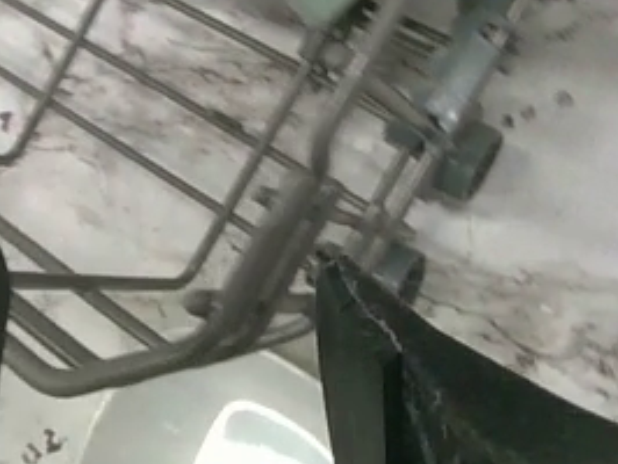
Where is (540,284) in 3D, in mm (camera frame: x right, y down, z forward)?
(74, 16, 309)

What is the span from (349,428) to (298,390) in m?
0.20

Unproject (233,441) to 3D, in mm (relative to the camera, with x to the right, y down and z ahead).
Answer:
(-28, 75, 334)

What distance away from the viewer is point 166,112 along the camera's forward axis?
1.170 ft

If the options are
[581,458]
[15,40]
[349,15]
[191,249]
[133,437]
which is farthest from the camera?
[15,40]

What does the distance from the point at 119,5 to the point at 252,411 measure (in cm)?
17.2

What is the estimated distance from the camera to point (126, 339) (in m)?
0.35

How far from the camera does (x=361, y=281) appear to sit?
0.429ft

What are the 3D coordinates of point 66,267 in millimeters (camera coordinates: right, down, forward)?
(-99, 15, 363)

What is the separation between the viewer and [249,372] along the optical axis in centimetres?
32.9

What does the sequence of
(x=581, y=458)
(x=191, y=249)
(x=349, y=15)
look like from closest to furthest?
1. (x=581, y=458)
2. (x=349, y=15)
3. (x=191, y=249)

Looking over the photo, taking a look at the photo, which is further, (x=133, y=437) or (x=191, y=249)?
(x=191, y=249)

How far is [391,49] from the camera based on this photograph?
330 millimetres

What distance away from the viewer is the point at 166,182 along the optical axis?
35.4 centimetres

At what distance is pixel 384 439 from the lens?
9.8 cm

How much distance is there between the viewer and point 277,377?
1.060 feet

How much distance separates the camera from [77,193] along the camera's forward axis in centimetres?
36.6

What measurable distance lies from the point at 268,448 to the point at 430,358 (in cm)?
23.8

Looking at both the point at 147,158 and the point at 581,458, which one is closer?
the point at 581,458

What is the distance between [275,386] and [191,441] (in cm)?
4.0

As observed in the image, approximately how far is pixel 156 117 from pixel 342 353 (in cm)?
25.1
